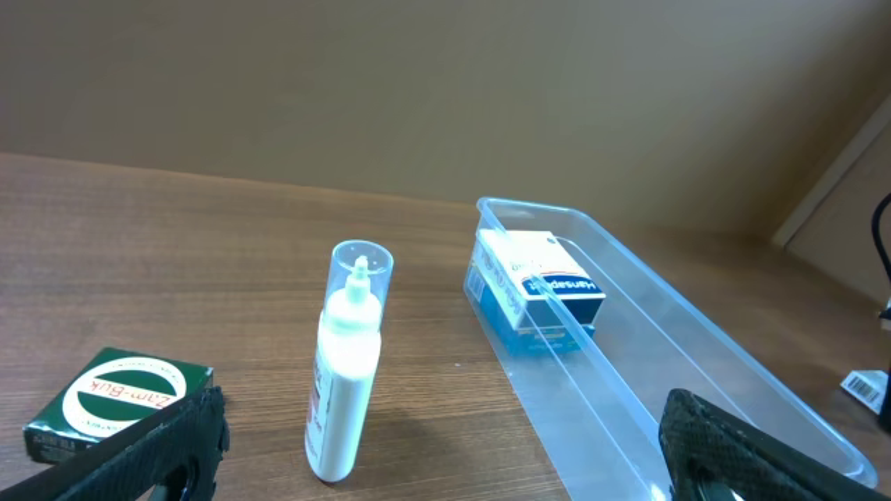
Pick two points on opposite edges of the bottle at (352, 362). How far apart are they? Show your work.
Real size ≈ 3.0 cm
Opposite edges: (315, 357), (376, 366)
Size in the image = sqrt((376 - 315)^2 + (366 - 357)^2) = 62 px
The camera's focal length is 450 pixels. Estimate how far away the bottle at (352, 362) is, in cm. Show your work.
Distance from the camera = focal length * real size / size in the image = 450 * 3.0 / 62 = 21.8 cm
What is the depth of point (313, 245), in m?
0.476
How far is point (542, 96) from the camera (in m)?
0.625
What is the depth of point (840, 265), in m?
0.846
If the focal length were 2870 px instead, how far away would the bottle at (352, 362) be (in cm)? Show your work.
Distance from the camera = focal length * real size / size in the image = 2870 * 3.0 / 62 = 138.9 cm
